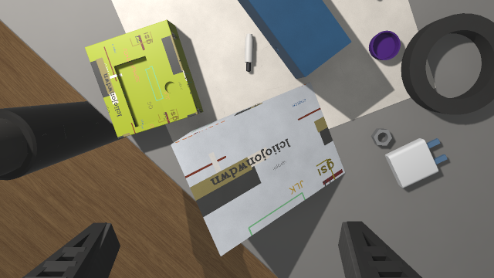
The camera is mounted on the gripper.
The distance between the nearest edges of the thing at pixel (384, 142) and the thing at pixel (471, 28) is 0.05m.
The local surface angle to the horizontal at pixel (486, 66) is 90 deg.
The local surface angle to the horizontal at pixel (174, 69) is 0 deg.
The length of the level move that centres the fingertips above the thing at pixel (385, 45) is 0.18m.
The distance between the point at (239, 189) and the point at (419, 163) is 0.22m.
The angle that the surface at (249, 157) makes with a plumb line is 56 deg.
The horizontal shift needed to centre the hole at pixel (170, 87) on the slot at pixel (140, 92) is 0.04m.
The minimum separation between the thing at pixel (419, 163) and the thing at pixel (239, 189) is 0.05m.
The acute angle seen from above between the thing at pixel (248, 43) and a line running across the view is 88 deg.
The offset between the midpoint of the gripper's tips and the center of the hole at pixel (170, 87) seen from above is 0.10m.
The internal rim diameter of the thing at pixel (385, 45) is 0.03m.
